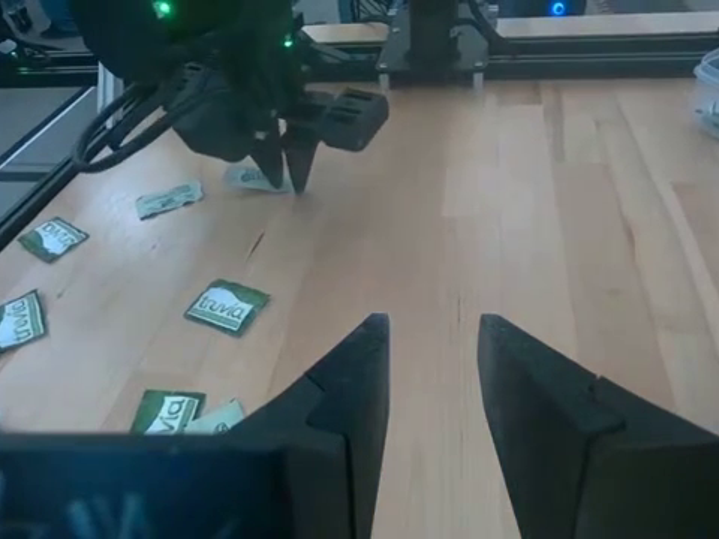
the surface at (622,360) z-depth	284 mm
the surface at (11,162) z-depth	2489 mm
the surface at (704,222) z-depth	355 mm
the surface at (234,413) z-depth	294 mm
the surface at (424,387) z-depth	291 mm
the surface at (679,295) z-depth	311 mm
